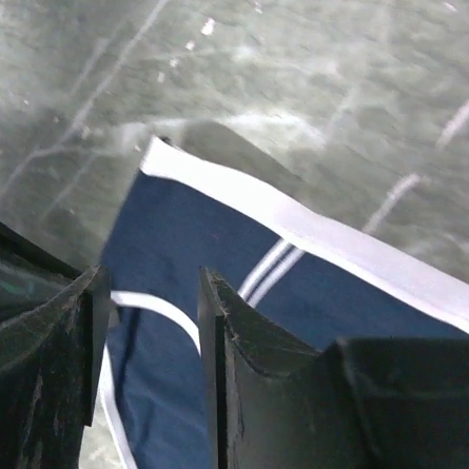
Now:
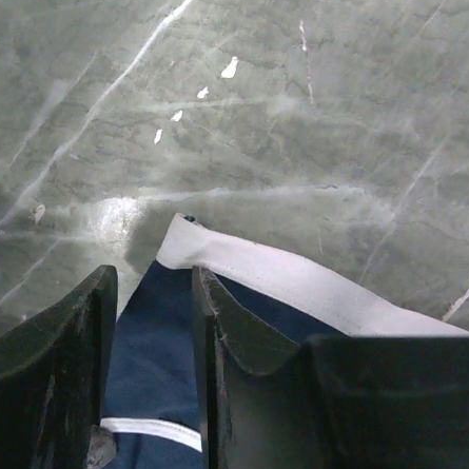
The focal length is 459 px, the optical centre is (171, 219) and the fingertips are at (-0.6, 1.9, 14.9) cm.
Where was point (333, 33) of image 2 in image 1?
out of view
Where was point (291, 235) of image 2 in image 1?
[249, 154]
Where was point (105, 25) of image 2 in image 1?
out of view
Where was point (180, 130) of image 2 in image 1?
[175, 72]
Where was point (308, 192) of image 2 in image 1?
[261, 120]
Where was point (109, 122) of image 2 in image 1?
[130, 67]
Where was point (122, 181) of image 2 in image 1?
[137, 110]
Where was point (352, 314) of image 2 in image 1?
[295, 226]
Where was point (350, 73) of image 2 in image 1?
[289, 28]
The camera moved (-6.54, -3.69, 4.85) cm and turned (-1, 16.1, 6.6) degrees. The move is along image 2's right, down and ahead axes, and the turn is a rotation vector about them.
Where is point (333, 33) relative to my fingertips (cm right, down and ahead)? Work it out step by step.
Match in image 1: out of view, so can't triangulate
Estimated depth ~ 13.0 cm
Right of the camera = (x - centre x) * depth / focal length = (333 - 171) * 13.0 / 459 = 4.6 cm
Down from the camera = (y - centre y) * depth / focal length = (33 - 219) * 13.0 / 459 = -5.3 cm
From the fingertips = (right, down, depth) - fingertips = (4.6, -5.3, 13.0) - (-0.6, 1.9, 14.9) = (5.2, -7.2, -1.9) cm
Would the fingertips close on that exact spot? no
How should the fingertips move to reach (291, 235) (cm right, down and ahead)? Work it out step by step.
Match in image 1: (249, 154)
Lens distortion: small
With the camera's turn undone = (249, 154) rotated by (1, -16.1, -6.6) degrees = (111, 145)
Parallax in x = 111 - 291 = -180 px
Pixels from centre = 111 - 171 = -60 px
Depth = (focal length * move right - pixels from centre * move ahead) / parallax = (459 * (-6.54) - (-60) * 4.85) / (-180) = (-3001.86 - (-291)) / (-180) = -2710.86 / (-180) = 15.1 cm
Right of the camera = (x - centre x) * depth / focal length = (291 - 171) * 15.1 / 459 = 3.9 cm
Down from the camera = (y - centre y) * depth / focal length = (235 - 219) * 15.1 / 459 = 0.5 cm
From the fingertips = (right, down, depth) - fingertips = (3.9, 0.5, 15.1) - (-0.6, 1.9, 14.9) = (4.5, -1.4, 0.2) cm
Would the fingertips close on that exact spot? maybe
